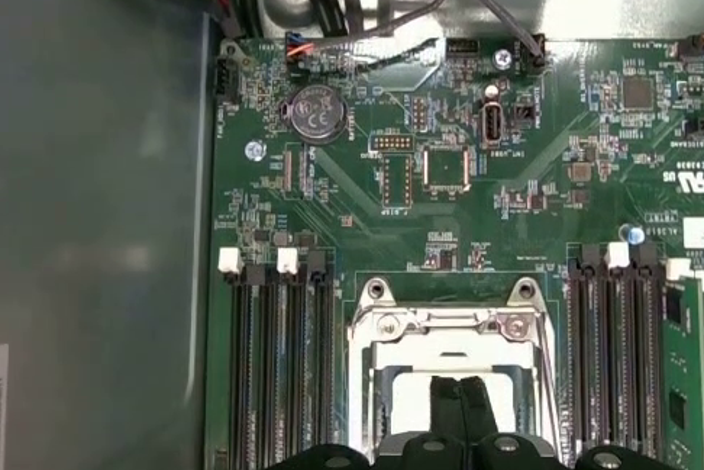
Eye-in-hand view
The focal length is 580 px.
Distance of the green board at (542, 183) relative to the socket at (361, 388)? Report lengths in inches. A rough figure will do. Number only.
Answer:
4
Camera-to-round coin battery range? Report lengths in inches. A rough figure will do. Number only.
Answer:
8
